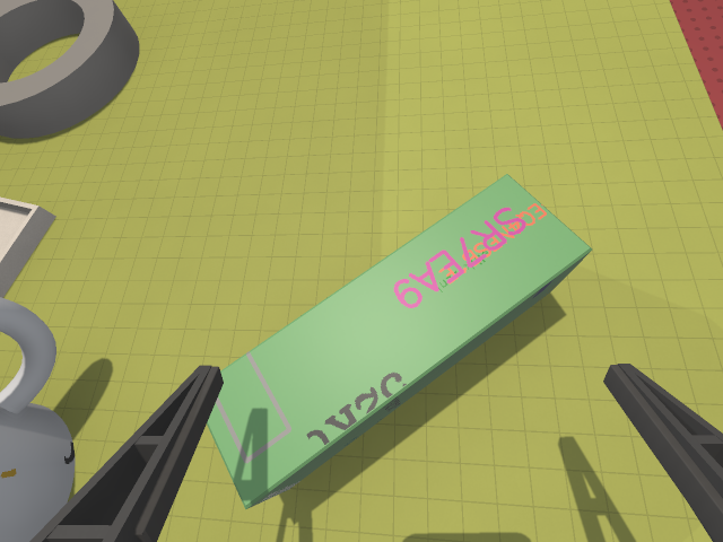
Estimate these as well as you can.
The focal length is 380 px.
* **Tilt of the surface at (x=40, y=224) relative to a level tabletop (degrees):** 90
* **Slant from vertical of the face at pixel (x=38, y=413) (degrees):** 5
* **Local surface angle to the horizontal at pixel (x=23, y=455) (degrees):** 86
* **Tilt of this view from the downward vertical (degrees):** 24
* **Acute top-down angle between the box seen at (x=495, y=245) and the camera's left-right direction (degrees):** 35
